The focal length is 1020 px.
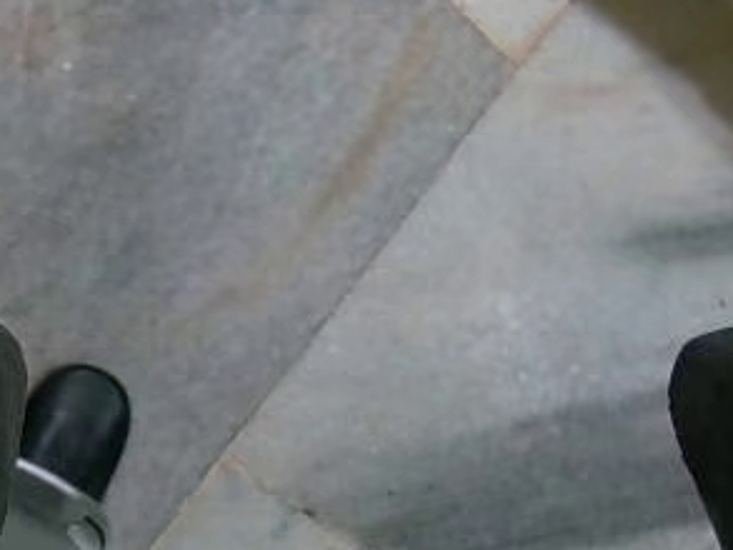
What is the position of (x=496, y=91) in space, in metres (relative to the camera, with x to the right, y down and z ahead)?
(0.084, -0.120, 0.677)

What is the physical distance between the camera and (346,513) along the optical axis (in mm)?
661

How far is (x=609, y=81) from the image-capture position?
0.70m

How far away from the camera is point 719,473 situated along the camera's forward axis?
9.8 cm

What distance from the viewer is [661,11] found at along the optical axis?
0.70 m

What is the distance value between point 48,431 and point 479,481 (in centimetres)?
28.2

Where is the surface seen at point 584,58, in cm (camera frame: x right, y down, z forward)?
(14.3, -14.3, 69.1)

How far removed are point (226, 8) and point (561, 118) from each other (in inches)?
9.14

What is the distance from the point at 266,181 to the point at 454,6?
6.62 inches

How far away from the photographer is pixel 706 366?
100mm

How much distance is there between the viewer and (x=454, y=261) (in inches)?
26.53

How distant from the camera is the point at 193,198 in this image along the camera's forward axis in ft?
2.08

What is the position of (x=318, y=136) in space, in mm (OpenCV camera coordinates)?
(-31, -89, 650)

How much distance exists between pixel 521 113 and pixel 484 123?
27mm

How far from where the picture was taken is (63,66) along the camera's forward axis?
0.61 meters

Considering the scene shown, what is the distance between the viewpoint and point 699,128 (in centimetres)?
71.3

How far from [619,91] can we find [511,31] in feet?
0.28

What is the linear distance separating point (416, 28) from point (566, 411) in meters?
0.27
